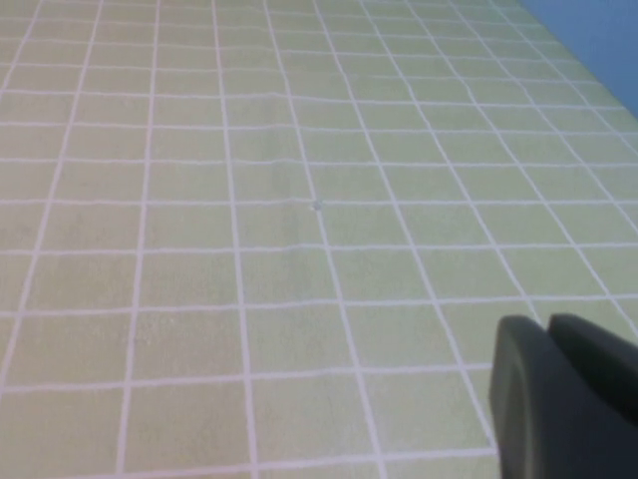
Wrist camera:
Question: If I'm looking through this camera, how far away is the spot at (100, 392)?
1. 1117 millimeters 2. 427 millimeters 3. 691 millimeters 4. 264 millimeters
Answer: 4

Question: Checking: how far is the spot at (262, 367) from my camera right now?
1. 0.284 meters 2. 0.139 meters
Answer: 1

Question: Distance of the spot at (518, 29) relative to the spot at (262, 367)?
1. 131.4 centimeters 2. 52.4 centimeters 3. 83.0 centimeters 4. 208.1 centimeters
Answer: 2

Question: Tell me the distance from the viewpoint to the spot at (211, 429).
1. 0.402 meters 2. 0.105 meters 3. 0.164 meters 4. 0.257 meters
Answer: 4

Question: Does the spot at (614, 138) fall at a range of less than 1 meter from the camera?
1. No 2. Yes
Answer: 2

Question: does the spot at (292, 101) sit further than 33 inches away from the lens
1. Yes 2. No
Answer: 2

